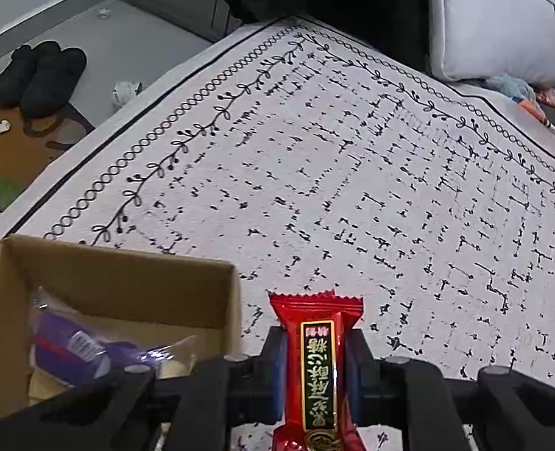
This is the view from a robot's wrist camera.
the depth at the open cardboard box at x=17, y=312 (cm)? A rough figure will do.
26 centimeters
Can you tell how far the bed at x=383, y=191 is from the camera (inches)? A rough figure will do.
17 inches
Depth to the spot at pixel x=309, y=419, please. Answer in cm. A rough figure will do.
13 centimeters
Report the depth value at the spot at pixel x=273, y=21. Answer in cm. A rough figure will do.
58 centimeters
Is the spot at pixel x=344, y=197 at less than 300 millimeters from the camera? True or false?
False
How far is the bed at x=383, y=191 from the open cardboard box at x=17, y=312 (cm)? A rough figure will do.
34 centimeters
